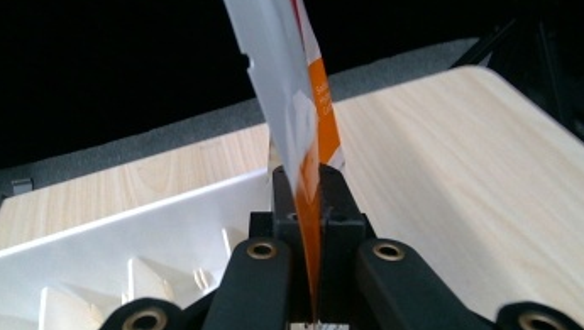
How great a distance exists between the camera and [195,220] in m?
0.21

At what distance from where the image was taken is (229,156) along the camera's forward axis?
34.3 centimetres

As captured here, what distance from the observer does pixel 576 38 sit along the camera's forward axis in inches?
41.23

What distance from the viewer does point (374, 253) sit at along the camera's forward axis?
7.1 centimetres

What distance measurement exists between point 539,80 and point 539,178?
3.392 ft

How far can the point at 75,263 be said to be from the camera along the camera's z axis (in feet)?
0.66

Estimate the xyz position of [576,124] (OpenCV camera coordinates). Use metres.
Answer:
(0.836, -0.120, 1.138)

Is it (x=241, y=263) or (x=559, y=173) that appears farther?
(x=559, y=173)

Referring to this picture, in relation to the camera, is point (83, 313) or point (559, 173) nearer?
point (83, 313)

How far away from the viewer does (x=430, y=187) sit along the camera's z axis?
1.007 ft

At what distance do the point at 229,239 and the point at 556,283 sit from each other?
215 millimetres

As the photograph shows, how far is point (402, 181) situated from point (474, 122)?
0.10 metres

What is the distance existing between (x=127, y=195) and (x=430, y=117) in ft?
0.96

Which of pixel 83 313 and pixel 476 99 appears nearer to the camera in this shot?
pixel 83 313

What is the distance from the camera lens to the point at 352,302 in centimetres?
7.9

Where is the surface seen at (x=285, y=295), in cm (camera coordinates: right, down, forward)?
(-0.1, 2.1, 6.0)

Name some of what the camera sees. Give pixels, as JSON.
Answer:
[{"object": "orange-and-white packet", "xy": [290, 88]}]

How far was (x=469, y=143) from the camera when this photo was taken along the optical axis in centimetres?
33.5
